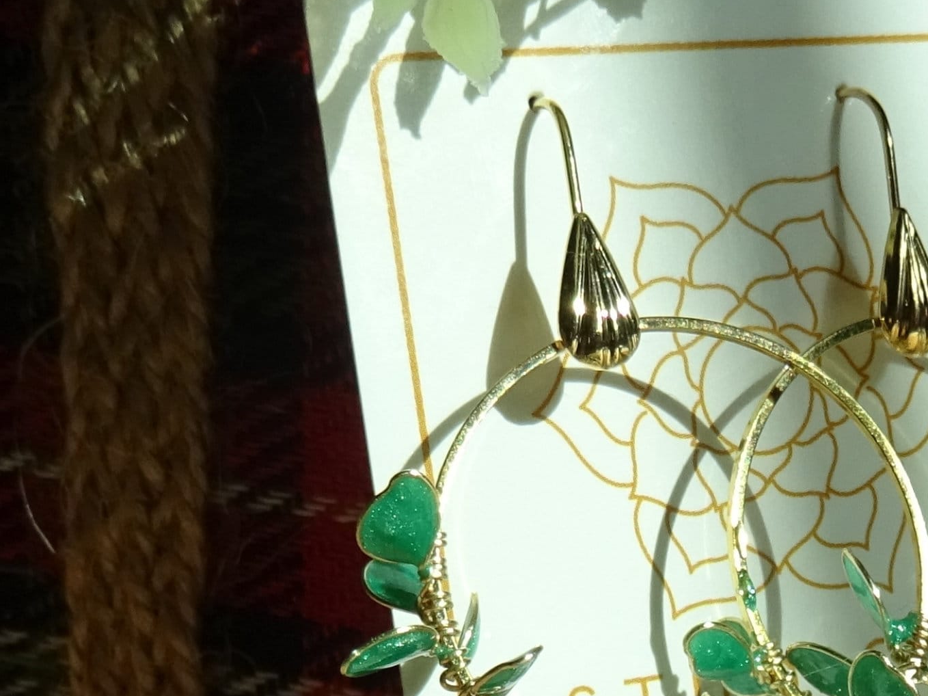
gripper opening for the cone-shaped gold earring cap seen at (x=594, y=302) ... 0.6 cm
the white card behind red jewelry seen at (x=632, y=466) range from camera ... 24.4 cm
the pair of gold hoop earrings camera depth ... 25.1 cm
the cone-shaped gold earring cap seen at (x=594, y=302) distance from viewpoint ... 23.3 cm
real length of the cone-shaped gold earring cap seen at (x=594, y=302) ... 1.3 cm
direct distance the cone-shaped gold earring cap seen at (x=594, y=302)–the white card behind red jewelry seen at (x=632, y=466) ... 1.7 cm
